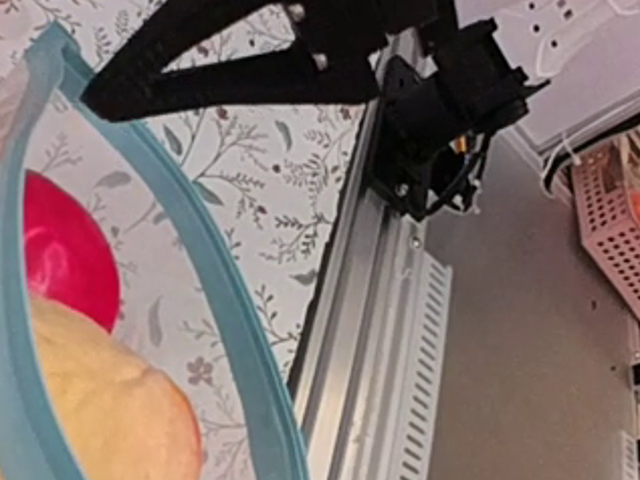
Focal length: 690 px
larger camera distance the surface at <231, 390> or the surface at <513, 103>:
the surface at <513, 103>
camera-to-surface at <330, 41> distance:
7 inches
more remote of the surface at <146, 7> and the surface at <61, 285>:
the surface at <146, 7>
the surface at <299, 132> depth:
21 inches
